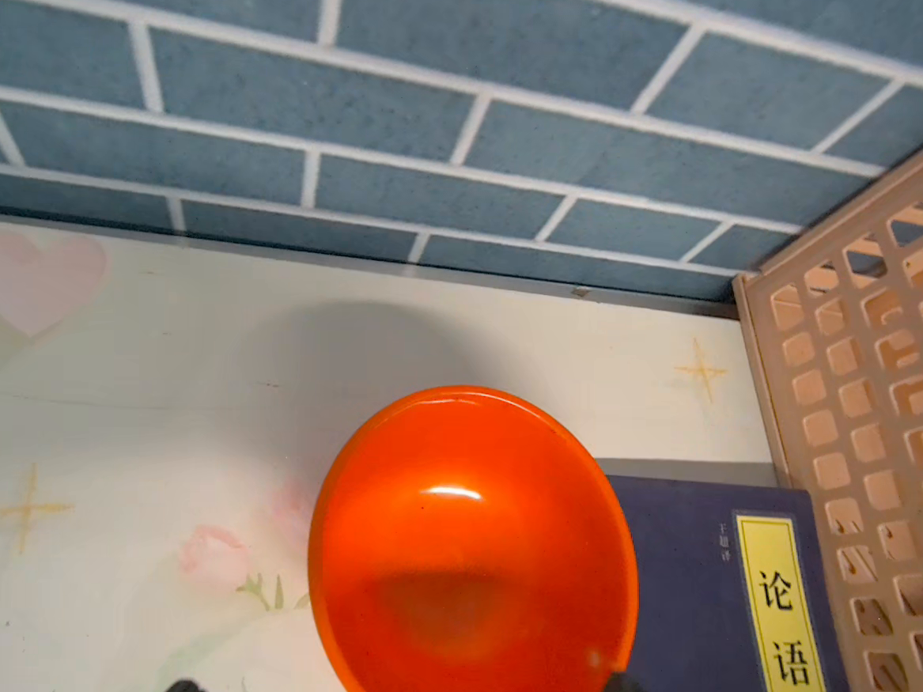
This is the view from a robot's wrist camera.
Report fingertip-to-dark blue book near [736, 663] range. 206 millimetres
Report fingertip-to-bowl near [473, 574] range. 126 millimetres
